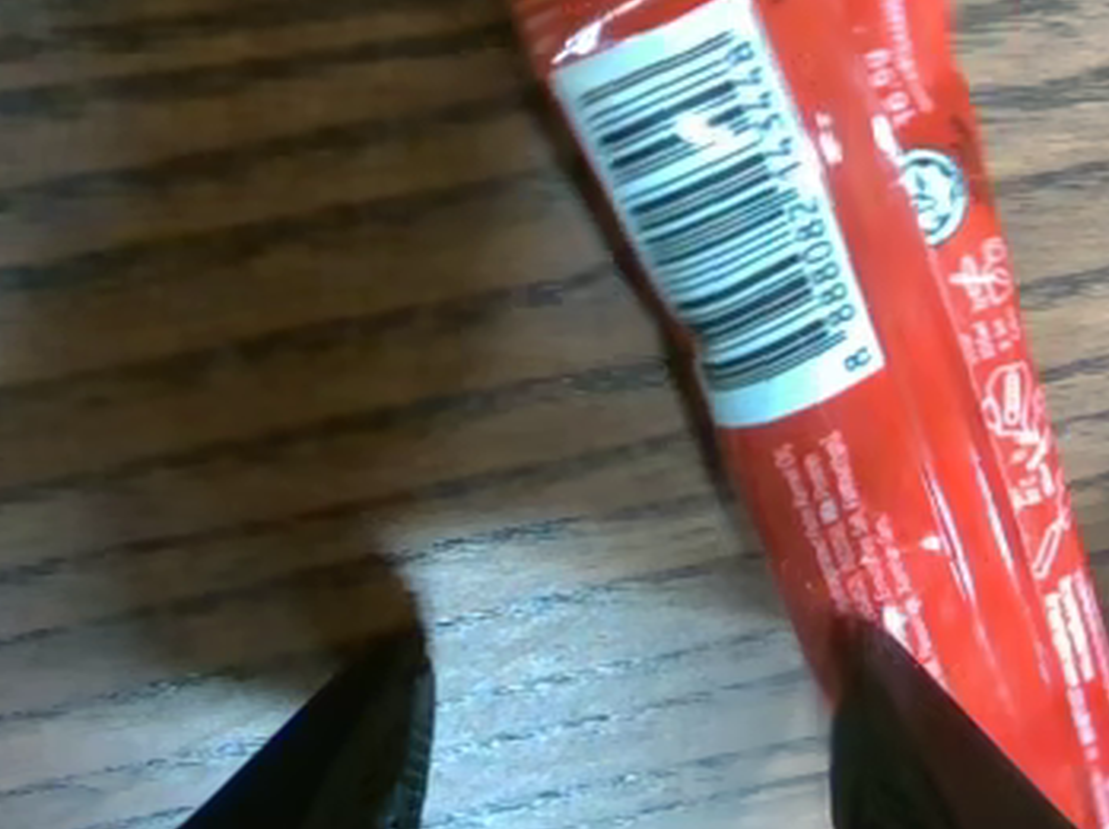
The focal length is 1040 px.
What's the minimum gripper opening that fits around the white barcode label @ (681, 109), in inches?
0.6 inches
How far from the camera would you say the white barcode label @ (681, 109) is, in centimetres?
8.0 centimetres
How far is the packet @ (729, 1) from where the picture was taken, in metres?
0.078 metres
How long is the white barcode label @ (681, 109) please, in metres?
0.034 metres
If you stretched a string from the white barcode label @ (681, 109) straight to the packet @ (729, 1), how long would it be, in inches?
0.3 inches
